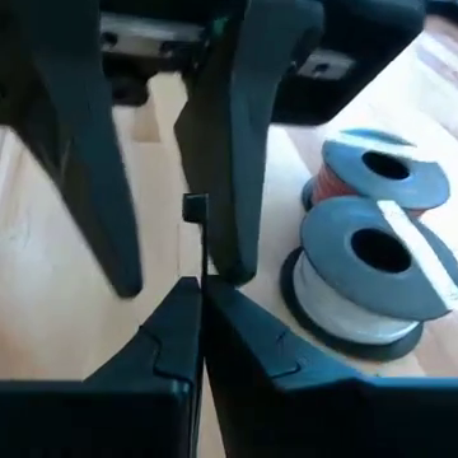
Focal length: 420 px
Compute the x-y correction (end-effector frame, no approach) needed to point the gripper at the white-wound spool at column 355, row 325. right 6 centimeters, down 4 centimeters
How far must I push the gripper forward so the fingertips line up with the white-wound spool at column 355, row 325? about 4 centimeters
